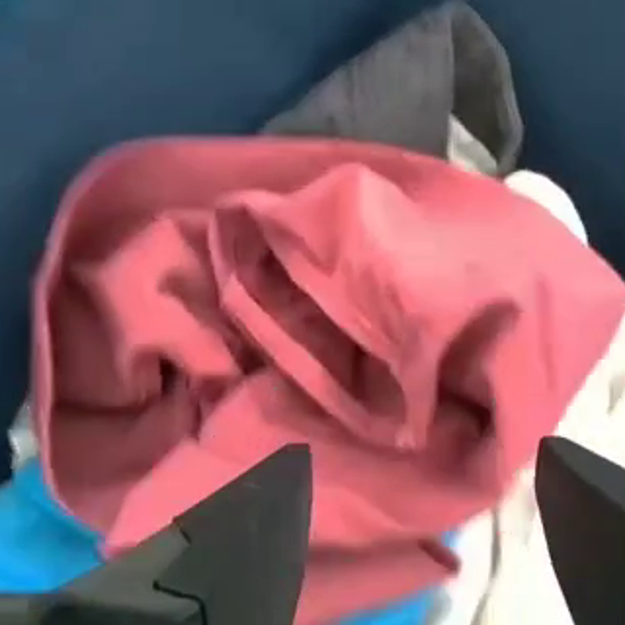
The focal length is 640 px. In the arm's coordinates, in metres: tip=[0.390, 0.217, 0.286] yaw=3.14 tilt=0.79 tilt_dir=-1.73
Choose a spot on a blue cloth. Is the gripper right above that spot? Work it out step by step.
Blue cloth: at (22, 549)
Where the gripper would land: (380, 528)
Gap right in the picture ≈ -0.106 m
Gap up in the picture ≈ 0.000 m
Picture right, in the arm's axes = (cos(yaw), sin(yaw)) = (cos(3.14), sin(3.14)) = (-1.000, 0.002)
Picture up, in the arm's axes = (-sin(yaw), cos(yaw)) = (-0.002, -1.000)
Move = gap right × picture right + gap up × picture up = -0.106 × (-1.000, 0.002) + 0.000 × (-0.002, -1.000) = (0.106, 0.000) m
Target = tip + move = (0.390, 0.217) + (0.106, 0.000) = (0.496, 0.217) m
Distance to move = √(0.106² + 0.000²) = 0.106 m
Lined up (within 0.02 m)? 0.106 ≥ 0.02, so no
